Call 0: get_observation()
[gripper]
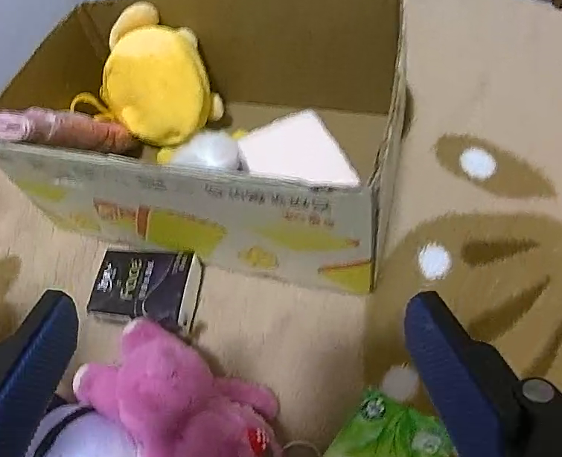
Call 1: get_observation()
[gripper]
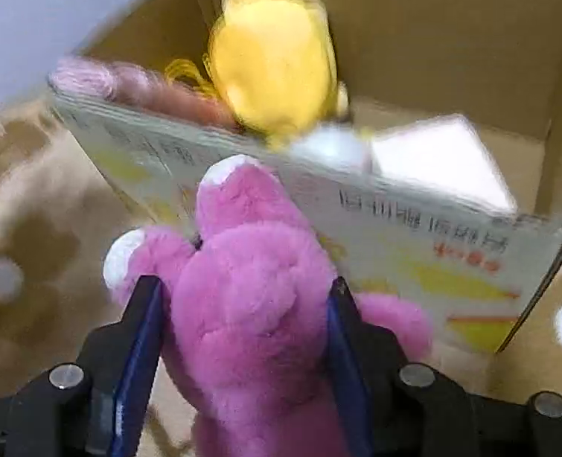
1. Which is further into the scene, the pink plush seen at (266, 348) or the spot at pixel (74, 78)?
The spot at pixel (74, 78), it's more distant.
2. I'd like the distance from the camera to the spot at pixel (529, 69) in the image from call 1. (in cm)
Its depth is about 21 centimetres.
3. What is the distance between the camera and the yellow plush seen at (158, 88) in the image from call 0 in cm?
Somewhere near 29 centimetres.
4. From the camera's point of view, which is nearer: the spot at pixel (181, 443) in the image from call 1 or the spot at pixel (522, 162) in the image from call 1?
Looks like the spot at pixel (181, 443) in the image from call 1.
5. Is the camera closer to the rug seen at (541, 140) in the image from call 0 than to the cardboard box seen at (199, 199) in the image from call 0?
nope
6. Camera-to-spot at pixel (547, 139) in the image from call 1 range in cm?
About 24 centimetres from the camera.
